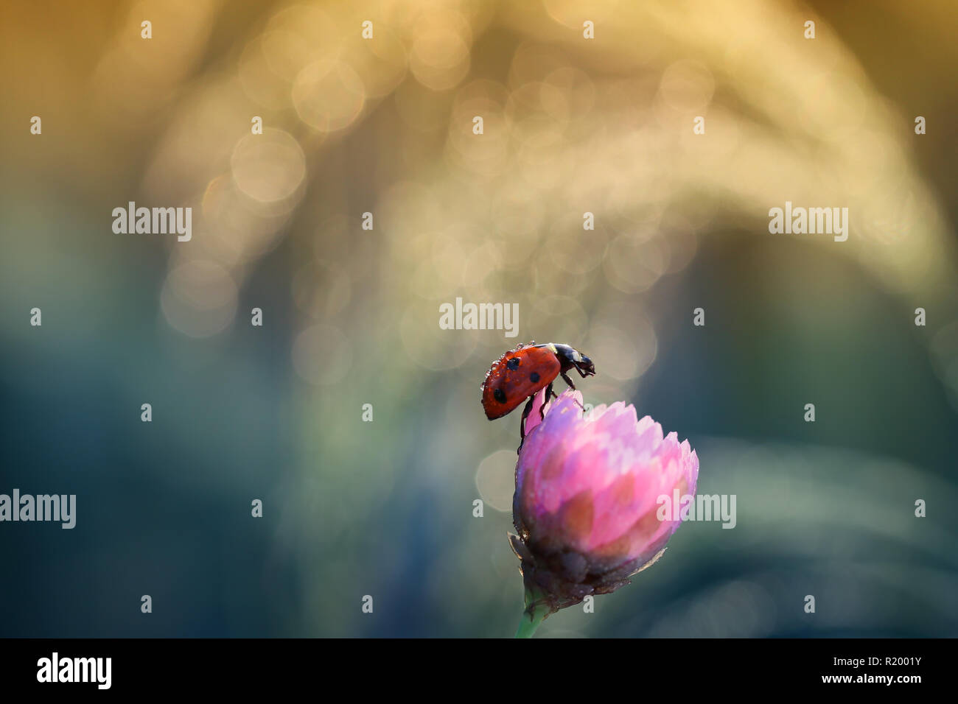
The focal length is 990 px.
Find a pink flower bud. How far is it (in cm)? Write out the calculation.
Position in the image: (592, 498)
Opposite edges: (548, 609), (631, 406)
Span in pixels = sqrt((631 - 548)**2 + (609 - 406)**2) = 219 px
True span ~ 1.2 cm
Depth = focal length * true span / span in pixels = 990 * 1.2 / 219 = 5.4 cm
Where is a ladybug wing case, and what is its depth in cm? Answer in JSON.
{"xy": [517, 379], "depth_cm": 6.5}
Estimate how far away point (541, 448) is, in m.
0.06
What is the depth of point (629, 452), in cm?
5.3
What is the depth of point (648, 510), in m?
0.05
